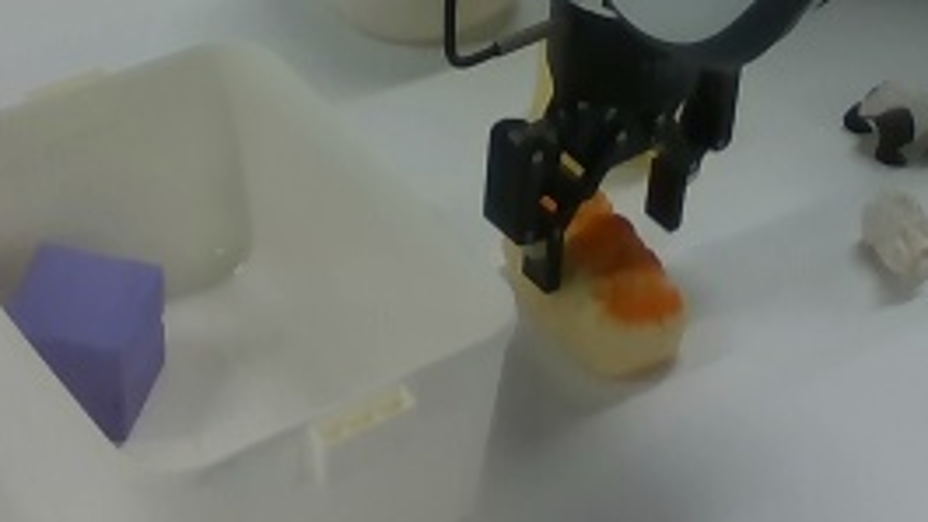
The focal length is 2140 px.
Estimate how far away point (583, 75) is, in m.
0.982
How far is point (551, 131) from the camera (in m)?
0.998
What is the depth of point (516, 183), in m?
0.995
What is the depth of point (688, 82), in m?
0.993
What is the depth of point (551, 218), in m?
1.022
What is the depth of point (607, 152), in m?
1.010
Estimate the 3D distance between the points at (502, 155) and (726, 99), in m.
0.131
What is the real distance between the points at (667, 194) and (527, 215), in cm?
11.4
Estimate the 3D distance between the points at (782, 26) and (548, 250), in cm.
28.5
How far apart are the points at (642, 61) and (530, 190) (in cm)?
8.5
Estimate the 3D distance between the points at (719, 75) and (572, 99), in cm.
9.6
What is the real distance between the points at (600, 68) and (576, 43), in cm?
1.6
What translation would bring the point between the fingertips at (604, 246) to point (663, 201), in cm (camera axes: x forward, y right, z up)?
1.5, 3.1, 2.1
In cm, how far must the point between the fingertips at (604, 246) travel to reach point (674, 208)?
4.2
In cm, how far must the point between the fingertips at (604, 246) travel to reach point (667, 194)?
4.3
